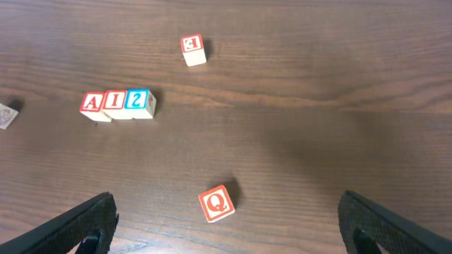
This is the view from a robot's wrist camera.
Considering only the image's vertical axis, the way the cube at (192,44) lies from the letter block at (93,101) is up.
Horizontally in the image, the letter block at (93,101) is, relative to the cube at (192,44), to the left.
